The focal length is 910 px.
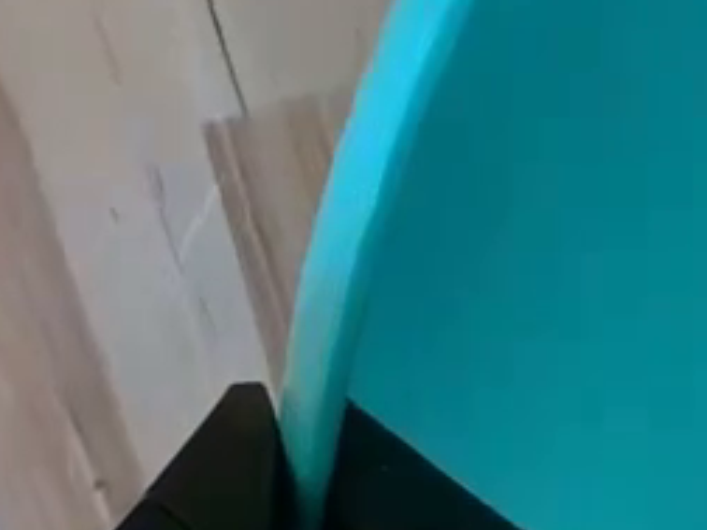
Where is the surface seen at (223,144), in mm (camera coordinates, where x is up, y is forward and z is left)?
(23, 172, 25)

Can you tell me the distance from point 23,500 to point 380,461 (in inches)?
5.46

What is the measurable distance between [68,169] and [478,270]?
3.42 inches

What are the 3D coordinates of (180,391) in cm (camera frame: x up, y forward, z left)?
(-2.7, 19.1, 3.7)

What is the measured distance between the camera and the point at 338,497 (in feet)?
0.26

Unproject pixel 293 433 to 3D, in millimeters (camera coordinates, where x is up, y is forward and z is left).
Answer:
(-17, 89, 6)

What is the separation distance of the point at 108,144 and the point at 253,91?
0.03 m

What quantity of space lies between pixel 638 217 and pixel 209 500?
0.08 meters

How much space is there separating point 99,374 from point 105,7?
0.07 m

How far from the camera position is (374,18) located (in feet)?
0.55

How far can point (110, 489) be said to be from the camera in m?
0.20

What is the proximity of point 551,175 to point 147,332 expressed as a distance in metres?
0.10

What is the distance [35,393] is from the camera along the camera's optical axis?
0.607 feet

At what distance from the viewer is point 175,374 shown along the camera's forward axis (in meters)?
0.19

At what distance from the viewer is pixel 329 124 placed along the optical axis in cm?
17.5

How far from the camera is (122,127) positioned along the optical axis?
0.17 metres

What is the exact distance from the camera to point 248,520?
0.230 ft

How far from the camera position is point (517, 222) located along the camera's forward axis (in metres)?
0.12
